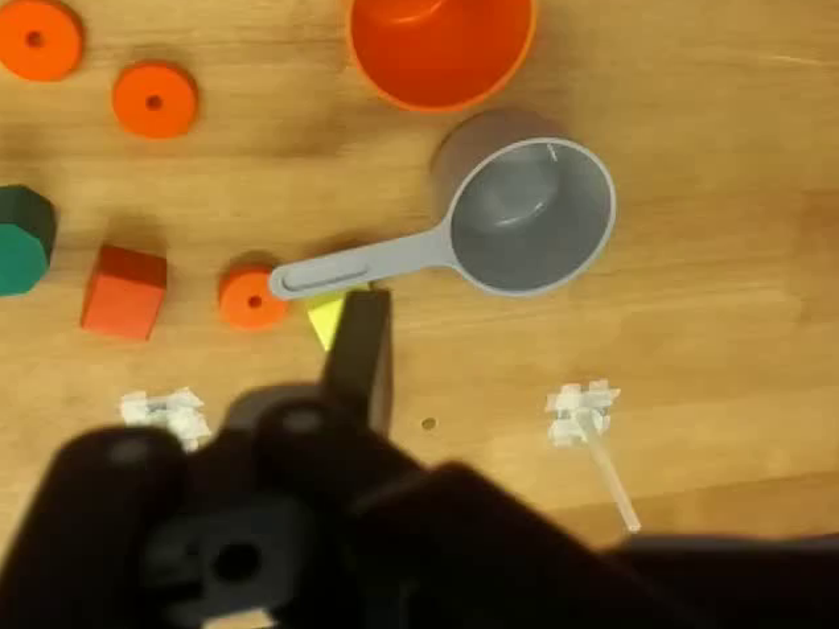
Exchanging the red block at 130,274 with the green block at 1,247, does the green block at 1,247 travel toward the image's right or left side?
Right
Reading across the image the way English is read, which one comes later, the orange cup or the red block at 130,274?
The orange cup
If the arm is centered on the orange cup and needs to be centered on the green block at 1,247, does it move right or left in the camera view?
Left
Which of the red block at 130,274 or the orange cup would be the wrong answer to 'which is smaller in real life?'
The orange cup
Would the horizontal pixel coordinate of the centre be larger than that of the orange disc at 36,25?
Yes
